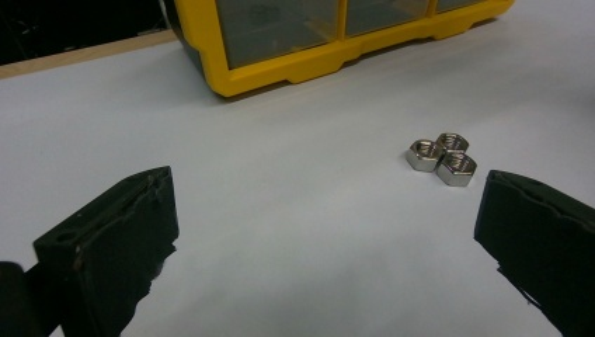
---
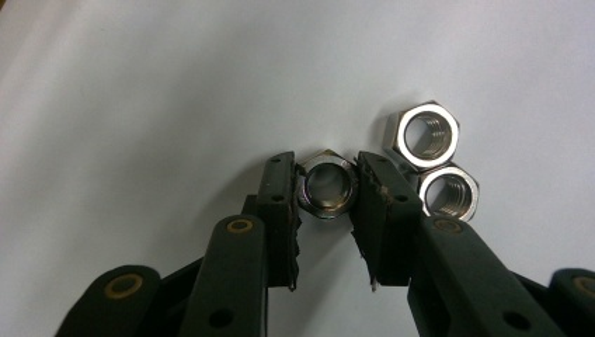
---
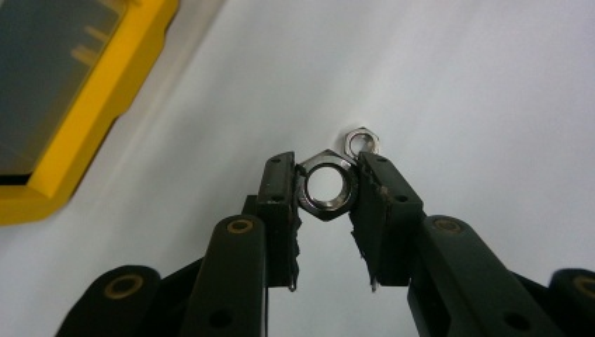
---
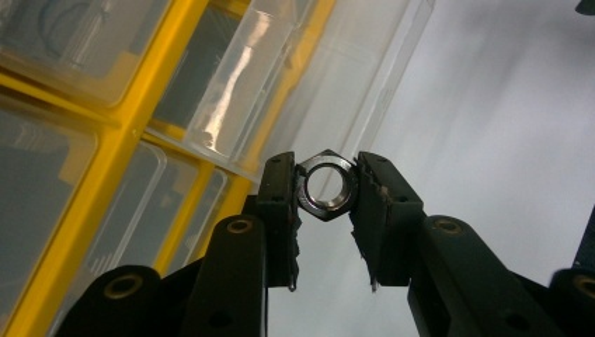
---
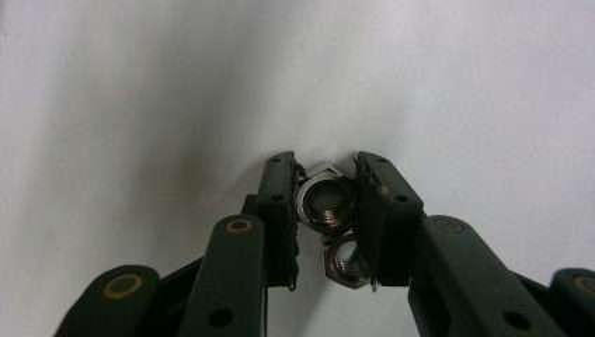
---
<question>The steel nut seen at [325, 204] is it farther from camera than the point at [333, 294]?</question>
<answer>Nope.</answer>
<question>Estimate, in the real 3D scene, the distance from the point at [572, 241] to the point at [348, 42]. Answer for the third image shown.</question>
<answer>Just about 19.1 centimetres.</answer>
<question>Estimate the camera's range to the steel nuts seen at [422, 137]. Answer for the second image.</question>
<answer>It's roughly 10.8 centimetres from the lens.</answer>
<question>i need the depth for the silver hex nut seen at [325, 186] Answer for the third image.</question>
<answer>About 19.2 centimetres.</answer>
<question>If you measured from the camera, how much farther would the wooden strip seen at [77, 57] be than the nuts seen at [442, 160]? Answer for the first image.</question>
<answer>Estimated 15.1 centimetres.</answer>
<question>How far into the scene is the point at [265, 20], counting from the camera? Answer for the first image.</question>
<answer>Maybe 25.9 centimetres.</answer>
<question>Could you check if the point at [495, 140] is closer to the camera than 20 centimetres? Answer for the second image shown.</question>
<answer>Yep.</answer>
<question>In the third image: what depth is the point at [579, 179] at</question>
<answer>The depth is 19.4 centimetres.</answer>
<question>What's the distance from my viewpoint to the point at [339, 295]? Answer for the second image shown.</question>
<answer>About 11.4 centimetres from the camera.</answer>
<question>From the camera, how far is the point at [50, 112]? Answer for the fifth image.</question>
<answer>It's roughly 10.5 centimetres from the lens.</answer>
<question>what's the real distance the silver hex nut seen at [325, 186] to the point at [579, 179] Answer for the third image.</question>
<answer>Looks like 16.4 centimetres.</answer>
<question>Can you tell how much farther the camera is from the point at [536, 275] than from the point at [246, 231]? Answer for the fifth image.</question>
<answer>Estimated 4.9 centimetres.</answer>
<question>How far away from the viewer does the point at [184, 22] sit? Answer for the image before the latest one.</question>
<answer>Its depth is about 12.9 centimetres.</answer>
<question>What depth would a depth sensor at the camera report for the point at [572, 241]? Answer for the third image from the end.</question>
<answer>That's 19.2 centimetres.</answer>
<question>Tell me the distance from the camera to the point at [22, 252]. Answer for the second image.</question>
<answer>Estimated at 10.9 centimetres.</answer>
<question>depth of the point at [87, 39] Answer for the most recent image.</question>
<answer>Its depth is about 9.9 centimetres.</answer>
